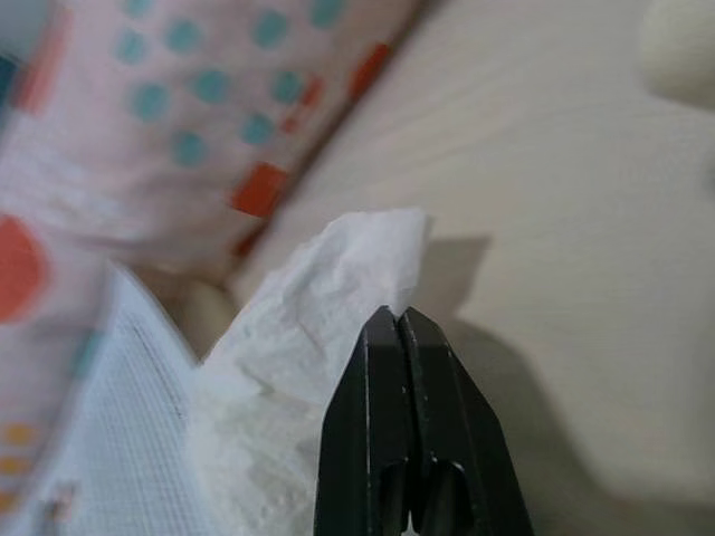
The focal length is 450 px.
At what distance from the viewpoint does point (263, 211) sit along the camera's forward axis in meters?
0.223

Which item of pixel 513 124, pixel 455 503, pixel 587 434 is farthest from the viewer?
pixel 513 124

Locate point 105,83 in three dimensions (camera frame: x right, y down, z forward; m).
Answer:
(-0.106, -0.075, 0.189)

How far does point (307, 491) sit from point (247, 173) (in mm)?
148

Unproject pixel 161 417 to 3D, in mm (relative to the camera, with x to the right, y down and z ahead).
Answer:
(-75, 59, 173)

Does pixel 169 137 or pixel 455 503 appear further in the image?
pixel 169 137

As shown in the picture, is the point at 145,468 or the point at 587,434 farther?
the point at 145,468

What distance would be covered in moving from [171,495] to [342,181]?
138 millimetres

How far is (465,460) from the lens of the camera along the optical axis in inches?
2.59

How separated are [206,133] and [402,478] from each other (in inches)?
6.63

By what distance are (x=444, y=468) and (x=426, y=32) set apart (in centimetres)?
18.6

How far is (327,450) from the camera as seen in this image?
70mm

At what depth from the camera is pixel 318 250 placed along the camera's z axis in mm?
127

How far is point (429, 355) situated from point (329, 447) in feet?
0.080

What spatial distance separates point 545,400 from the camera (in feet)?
0.330

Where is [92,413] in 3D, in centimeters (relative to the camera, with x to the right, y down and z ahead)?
(-12.5, 7.1, 21.2)

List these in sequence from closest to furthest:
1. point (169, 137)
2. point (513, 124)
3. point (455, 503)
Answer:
point (455, 503) → point (513, 124) → point (169, 137)

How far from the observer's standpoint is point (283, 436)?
104 millimetres

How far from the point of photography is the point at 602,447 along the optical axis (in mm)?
90

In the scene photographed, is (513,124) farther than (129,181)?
No

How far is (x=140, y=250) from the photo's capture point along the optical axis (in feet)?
0.666

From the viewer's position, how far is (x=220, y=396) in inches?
4.59

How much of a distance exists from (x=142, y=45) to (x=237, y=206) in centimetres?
7.5
